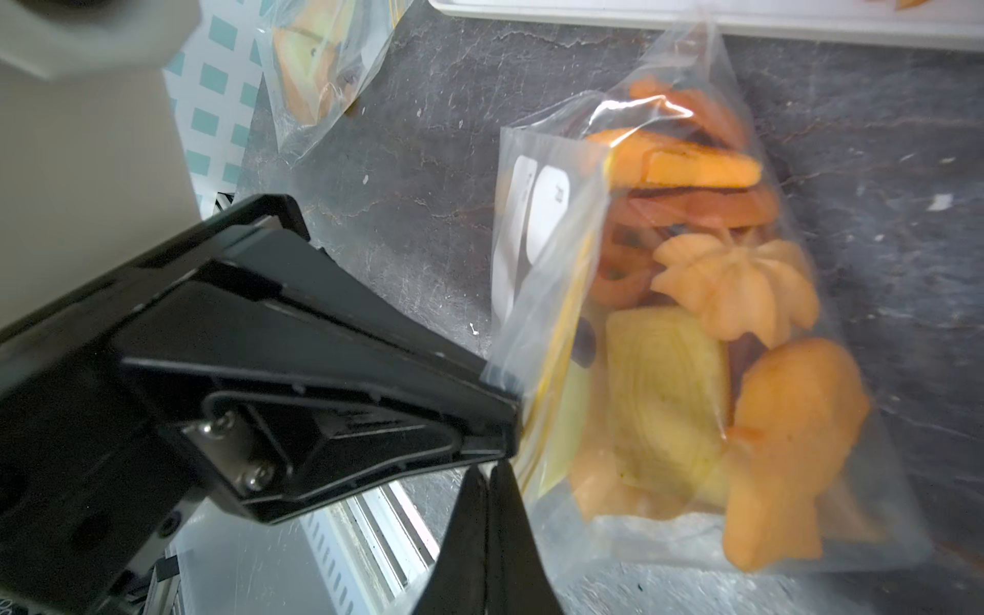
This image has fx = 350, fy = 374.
[request] If the ziploc bag seen at 705,447 gets towed away from the middle of the image, which side goes first, left or right?
[reply] Right.
[request] Drag the ziploc bag seen at 705,447 horizontally toward the nearest side edge of the frame. Which of its sides is at the front, right or left?
[reply] Right.
